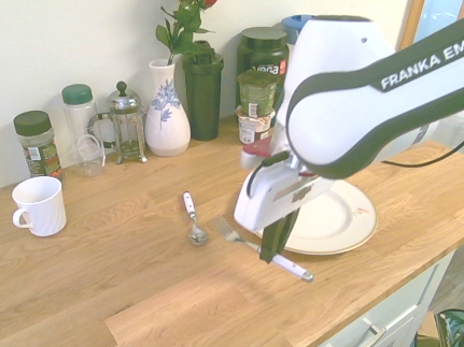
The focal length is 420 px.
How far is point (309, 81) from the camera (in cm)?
39.0
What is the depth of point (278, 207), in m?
0.541
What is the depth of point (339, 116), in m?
0.357
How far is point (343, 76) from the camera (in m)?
0.358
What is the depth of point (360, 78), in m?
0.347
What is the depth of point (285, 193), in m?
0.543
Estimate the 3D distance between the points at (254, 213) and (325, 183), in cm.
16.3
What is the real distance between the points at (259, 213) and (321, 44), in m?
0.200
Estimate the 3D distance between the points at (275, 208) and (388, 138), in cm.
20.9
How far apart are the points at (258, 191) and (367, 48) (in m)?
0.190
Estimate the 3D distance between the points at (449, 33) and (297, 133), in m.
0.138
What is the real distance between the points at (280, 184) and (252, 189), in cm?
3.8
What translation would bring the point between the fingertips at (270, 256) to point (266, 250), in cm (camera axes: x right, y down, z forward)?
-0.9, -1.0, -1.6
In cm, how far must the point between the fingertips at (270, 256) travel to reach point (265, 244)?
3.1
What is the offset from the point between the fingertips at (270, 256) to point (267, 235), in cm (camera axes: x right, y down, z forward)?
-1.0, -3.4, -3.4
